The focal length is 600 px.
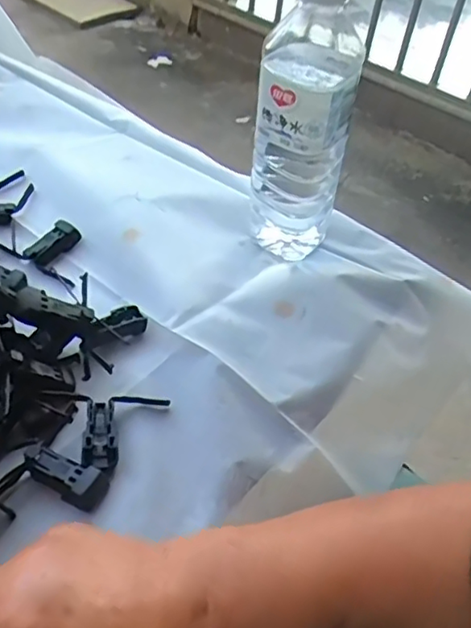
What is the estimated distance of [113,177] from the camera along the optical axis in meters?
0.56

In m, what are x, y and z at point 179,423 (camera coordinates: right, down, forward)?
(-0.034, 0.067, 0.369)

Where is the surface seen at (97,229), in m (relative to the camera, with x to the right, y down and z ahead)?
(-0.111, -0.067, 0.480)

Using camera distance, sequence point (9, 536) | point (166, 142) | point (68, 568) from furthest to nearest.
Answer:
point (166, 142)
point (9, 536)
point (68, 568)

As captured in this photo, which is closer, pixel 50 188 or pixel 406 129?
pixel 50 188

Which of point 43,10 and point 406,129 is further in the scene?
point 43,10

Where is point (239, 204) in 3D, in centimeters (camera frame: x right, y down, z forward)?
(0.3, -9.4, 51.5)

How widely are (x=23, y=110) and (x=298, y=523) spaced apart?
0.53 m

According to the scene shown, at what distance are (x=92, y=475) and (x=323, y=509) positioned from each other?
0.421 ft

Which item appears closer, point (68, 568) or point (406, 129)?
point (68, 568)

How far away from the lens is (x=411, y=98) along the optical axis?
1.81m

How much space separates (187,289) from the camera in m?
0.45

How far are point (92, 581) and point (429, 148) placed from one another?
68.17 inches

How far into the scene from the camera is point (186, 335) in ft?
1.33

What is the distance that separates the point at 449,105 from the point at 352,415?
1660 mm

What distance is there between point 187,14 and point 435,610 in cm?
232.0

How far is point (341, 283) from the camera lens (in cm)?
45.9

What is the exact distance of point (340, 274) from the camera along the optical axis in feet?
1.53

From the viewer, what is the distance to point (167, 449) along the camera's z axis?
358mm

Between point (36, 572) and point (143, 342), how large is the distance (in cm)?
19.6

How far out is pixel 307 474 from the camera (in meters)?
0.36

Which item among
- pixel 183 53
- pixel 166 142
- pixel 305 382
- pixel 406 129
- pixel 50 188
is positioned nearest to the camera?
pixel 305 382

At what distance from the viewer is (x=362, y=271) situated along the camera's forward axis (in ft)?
1.55
